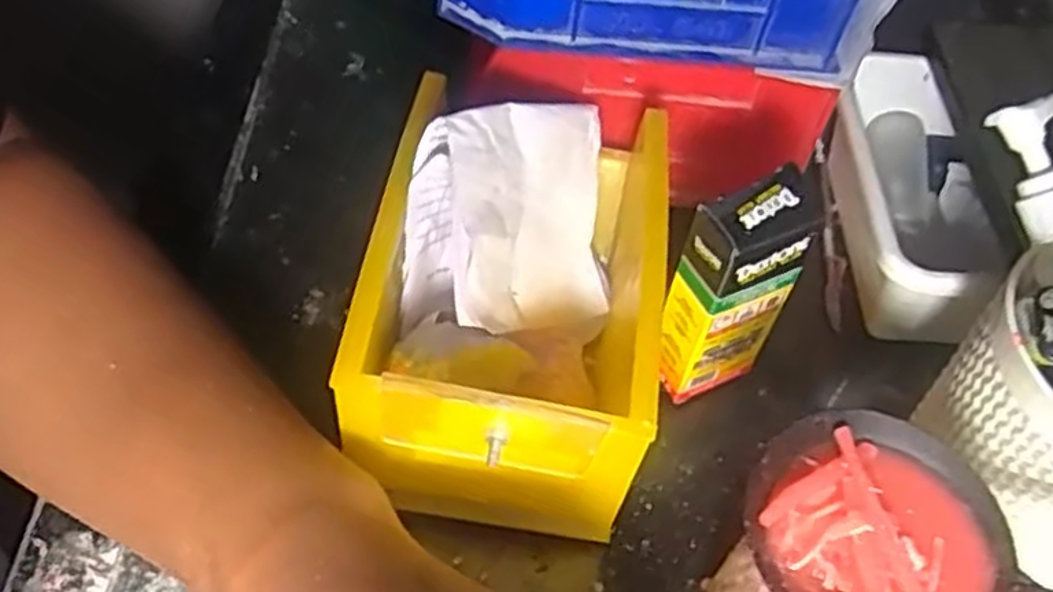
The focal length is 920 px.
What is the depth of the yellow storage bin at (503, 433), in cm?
36.1
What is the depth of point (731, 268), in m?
0.343
